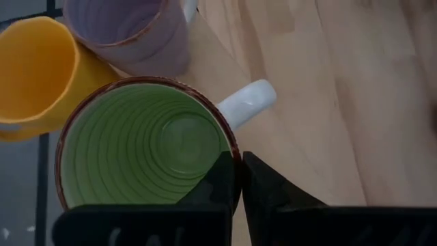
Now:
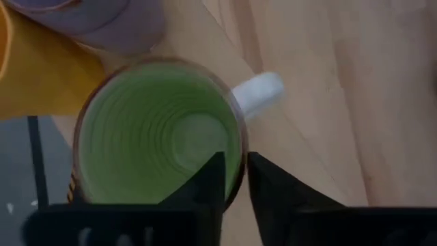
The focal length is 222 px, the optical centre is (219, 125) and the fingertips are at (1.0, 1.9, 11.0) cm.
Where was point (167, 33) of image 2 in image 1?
[191, 65]
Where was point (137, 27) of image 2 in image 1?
[169, 60]
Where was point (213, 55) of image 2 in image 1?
[228, 83]
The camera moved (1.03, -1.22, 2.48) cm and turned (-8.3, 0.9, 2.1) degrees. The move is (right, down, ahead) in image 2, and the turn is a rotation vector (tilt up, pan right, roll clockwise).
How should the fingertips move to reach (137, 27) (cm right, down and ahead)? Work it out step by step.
Same point in image 1: (169, 60)
Lens distortion: small
Without the rotation = (169, 60) rotated by (8.3, -0.9, -2.1) degrees = (159, 25)
Parallax in x = 159 − 137 = 22 px
Pixels from centre = 159 − 219 = -60 px
Depth = (focal length × move right − pixels from centre × move ahead) ÷ parallax = (222 × 1.03 − (-60) × 2.48) ÷ 22 = (228.66 − (-148.8)) ÷ 22 = 377.46 ÷ 22 = 17.2 cm
Right of the camera = (x − centre x) × depth ÷ focal length = (137 − 219) × 17.2 ÷ 222 = -6.4 cm
Down from the camera = (y − centre y) × depth ÷ focal length = (27 − 125) × 17.2 ÷ 222 = -7.6 cm
From the fingertips = (right, down, depth) − fingertips = (-6.4, -7.6, 17.2) − (1.0, 1.9, 11.0) = (-7.4, -9.5, 6.2) cm
Would the fingertips close on that exact spot? no
